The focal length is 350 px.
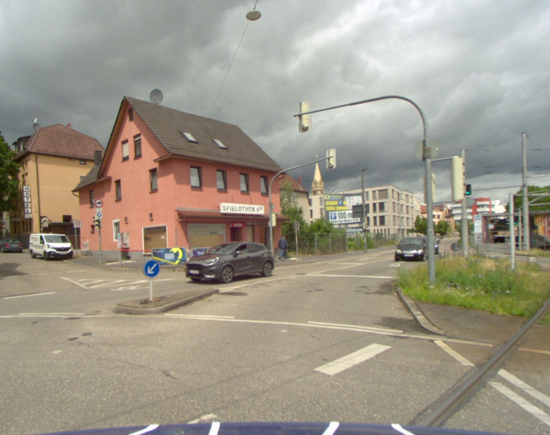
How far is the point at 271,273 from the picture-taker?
48.4ft

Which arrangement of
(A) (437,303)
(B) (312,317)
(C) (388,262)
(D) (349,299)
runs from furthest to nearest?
(C) (388,262)
(D) (349,299)
(A) (437,303)
(B) (312,317)

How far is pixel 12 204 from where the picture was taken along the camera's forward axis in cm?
3365

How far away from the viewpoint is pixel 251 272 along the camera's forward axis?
45.6ft

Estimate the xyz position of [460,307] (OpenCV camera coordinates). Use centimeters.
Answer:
(397, 201, 840)

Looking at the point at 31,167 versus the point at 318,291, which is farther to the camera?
the point at 31,167

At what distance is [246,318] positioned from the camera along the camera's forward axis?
7.90 metres

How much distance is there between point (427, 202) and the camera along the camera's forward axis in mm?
10369

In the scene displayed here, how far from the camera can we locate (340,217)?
47336mm

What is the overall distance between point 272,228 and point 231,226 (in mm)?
2931

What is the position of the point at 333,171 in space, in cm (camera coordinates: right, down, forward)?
(296, -241, 2004)

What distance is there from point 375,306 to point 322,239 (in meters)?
25.2

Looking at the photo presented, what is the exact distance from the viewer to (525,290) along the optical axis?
442 inches

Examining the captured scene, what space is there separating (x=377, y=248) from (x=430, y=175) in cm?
4031

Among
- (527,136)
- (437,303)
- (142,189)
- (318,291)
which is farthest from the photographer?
(527,136)

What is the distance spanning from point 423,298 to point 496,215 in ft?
219

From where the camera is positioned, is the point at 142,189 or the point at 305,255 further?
the point at 305,255

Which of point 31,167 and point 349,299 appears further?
point 31,167

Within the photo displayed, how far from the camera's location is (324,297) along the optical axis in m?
10.9

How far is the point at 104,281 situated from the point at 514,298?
45.3ft

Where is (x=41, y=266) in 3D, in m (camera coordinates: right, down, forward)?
(-14.53, 2.98, 19.54)

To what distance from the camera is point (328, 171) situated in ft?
66.1

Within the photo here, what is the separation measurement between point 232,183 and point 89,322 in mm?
17202
